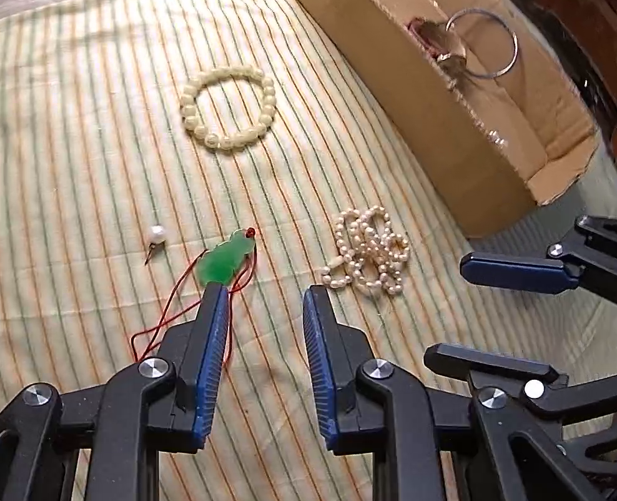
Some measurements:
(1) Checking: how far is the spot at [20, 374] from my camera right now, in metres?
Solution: Roughly 0.129 metres
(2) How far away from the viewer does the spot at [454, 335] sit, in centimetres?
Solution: Roughly 21.4 centimetres
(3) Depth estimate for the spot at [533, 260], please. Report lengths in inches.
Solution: Roughly 6.4 inches
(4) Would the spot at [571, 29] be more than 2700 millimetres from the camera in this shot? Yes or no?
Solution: No
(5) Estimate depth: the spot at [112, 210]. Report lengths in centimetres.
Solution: Roughly 16.6 centimetres
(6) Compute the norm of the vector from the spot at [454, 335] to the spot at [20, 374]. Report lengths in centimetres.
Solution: Roughly 22.7 centimetres
